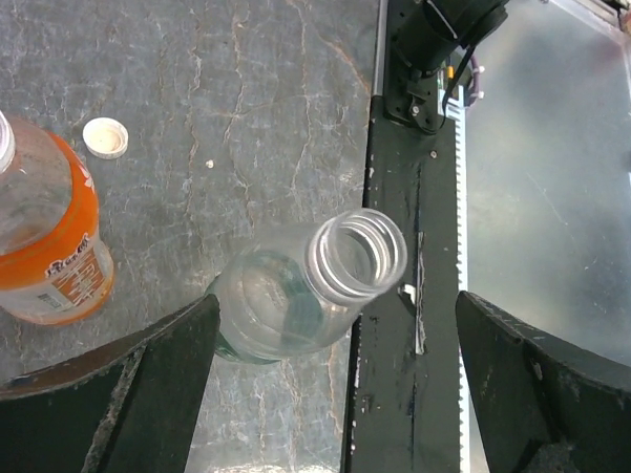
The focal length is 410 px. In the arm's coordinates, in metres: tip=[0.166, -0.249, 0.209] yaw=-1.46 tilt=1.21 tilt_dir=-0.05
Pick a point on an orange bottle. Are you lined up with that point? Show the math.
Orange bottle: at (57, 266)
Spot straight below the gripper: (337, 304)
Gap right in the image ~ -0.098 m
Gap up in the image ~ 0.015 m
Image right, in the arm's axes = (cos(yaw), sin(yaw)) = (cos(-1.46), sin(-1.46)) = (0.111, -0.994)
Image up, in the arm's axes = (-sin(yaw), cos(yaw)) = (0.994, 0.111)
Move = gap right * image right + gap up * image up = -0.098 * (0.111, -0.994) + 0.015 * (0.994, 0.111) = (0.004, 0.099) m
Target = tip + move = (0.166, -0.249) + (0.004, 0.099) = (0.170, -0.150) m
Distance to move = sqrt(0.004**2 + 0.099**2) = 0.099 m
Lined up (within 0.02 m)? 0.099 >= 0.02, so no
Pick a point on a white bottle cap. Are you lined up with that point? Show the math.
White bottle cap: at (106, 135)
Spot straight below the gripper: (337, 304)
Gap right in the image ~ -0.117 m
Gap up in the image ~ 0.157 m
Image right, in the arm's axes = (cos(yaw), sin(yaw)) = (cos(-1.46), sin(-1.46)) = (0.111, -0.994)
Image up, in the arm's axes = (-sin(yaw), cos(yaw)) = (0.994, 0.111)
Move = gap right * image right + gap up * image up = -0.117 * (0.111, -0.994) + 0.157 * (0.994, 0.111) = (0.143, 0.134) m
Target = tip + move = (0.166, -0.249) + (0.143, 0.134) = (0.309, -0.115) m
Distance to move = sqrt(0.143**2 + 0.134**2) = 0.196 m
Lined up (within 0.02 m)? 0.196 >= 0.02, so no
